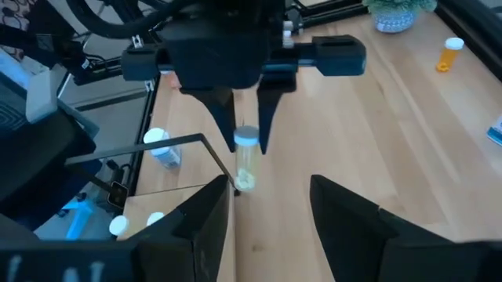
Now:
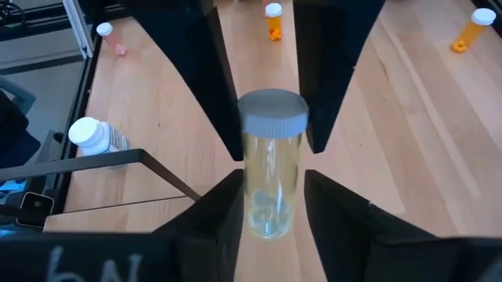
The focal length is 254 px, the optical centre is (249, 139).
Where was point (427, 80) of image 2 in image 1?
[416, 94]
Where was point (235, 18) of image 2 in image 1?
hidden
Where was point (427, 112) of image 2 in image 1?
[416, 119]
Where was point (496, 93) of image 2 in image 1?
[474, 102]
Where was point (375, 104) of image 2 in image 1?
[372, 115]
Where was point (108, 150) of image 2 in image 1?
[168, 152]
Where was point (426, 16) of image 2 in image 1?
[416, 46]
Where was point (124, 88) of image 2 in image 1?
[177, 111]
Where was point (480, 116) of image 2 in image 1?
[460, 120]
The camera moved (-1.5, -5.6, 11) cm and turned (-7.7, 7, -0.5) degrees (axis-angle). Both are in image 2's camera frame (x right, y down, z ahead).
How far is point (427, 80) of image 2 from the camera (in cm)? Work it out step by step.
Match in image 1: (416, 94)
Lens distortion: small
With the camera's turn undone = (416, 94) rotated by (7.7, -7, 0.5) degrees = (380, 63)
Parallax in x = 380 - 427 = -47 px
Pixels from centre = 380 - 249 = 131 px
Depth = (focal length · move right - pixels from centre · move ahead) / parallax = (254 · (-1.5) - 131 · 11) / (-47) = (-381 - 1441) / (-47) = -1822 / (-47) = 38.8 cm
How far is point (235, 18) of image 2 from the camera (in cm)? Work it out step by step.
Match in image 1: hidden, so can't triangulate
Depth ≈ 51.7 cm
